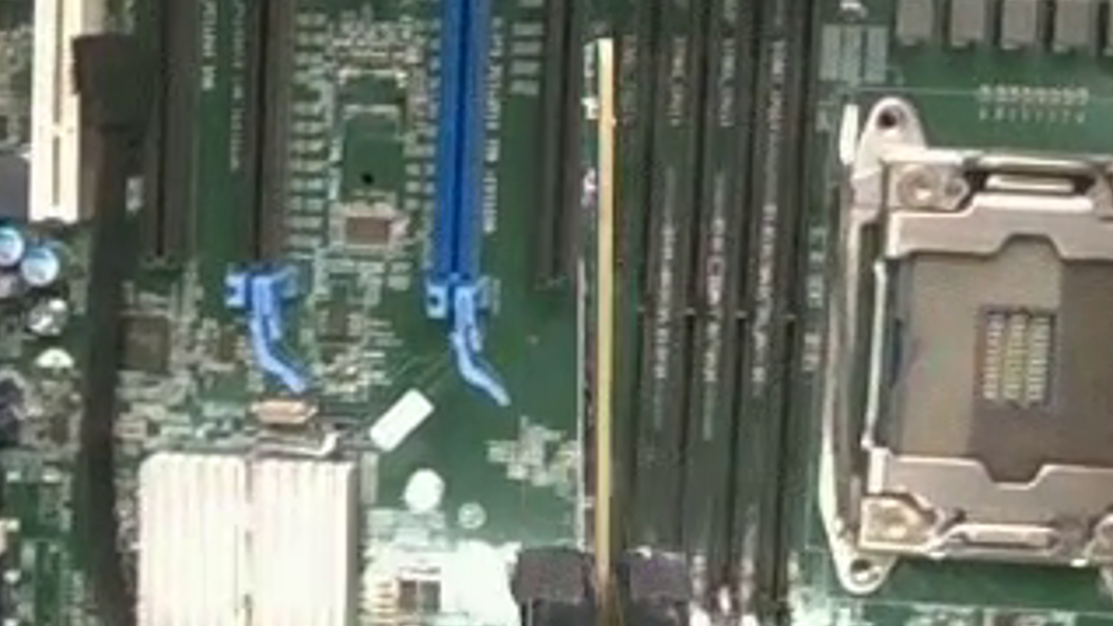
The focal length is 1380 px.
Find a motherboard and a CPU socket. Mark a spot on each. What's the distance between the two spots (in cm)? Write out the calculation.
Motherboard: pixel (715, 40), depth: about 28.1 cm
CPU socket: pixel (1020, 299), depth: about 28.1 cm
Offset across the image: about 8.2 cm
Depth offset = 28.1 - 28.1 = 0.0 cm
Total distance = sqrt(offset across the image^2 + depth offset^2) = sqrt(8.2^2 + 0.0^2) = 8.2 cm
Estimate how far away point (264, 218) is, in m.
0.28
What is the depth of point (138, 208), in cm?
28.9
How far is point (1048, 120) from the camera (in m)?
0.28
